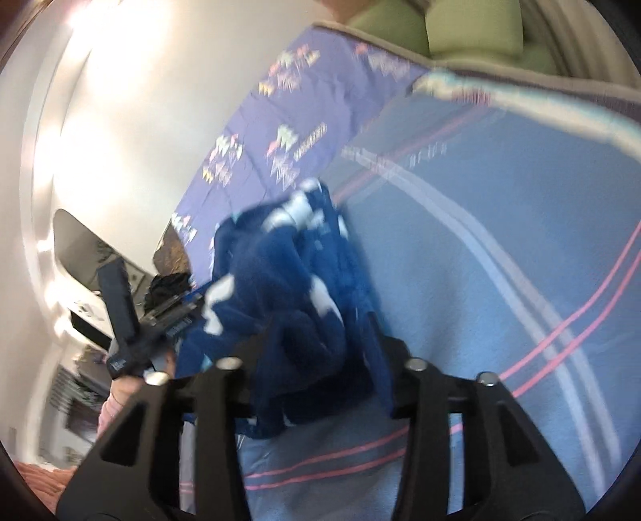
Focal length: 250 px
Input: Is pixel (484, 216) located more distant from the camera compared to pixel (313, 77)? Answer yes or no.
Output: no
Input: I want to know how far pixel (122, 316) is from pixel (180, 309). [centimetres] Digits only.
Output: 6.6
Input: the camera and pixel (180, 309) more than 10 centimeters apart? Answer yes or no.
Output: yes
Input: Pixel (127, 342) — depth? [centimetres] Digits only.
Output: 17.6
